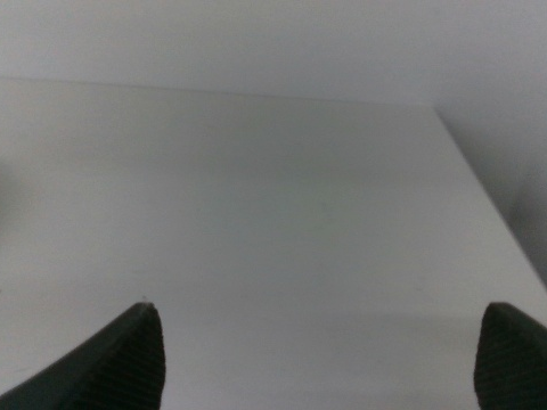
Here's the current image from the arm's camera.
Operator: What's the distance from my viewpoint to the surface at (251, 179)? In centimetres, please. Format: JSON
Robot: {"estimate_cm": 45.5}
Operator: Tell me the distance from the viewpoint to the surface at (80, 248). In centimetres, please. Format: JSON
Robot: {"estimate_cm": 36.1}
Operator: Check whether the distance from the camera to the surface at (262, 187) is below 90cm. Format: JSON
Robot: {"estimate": true}
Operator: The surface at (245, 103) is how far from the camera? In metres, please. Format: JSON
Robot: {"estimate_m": 0.603}
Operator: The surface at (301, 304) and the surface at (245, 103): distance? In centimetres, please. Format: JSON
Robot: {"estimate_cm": 33.3}
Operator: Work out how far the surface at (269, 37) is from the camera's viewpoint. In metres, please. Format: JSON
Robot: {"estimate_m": 0.584}
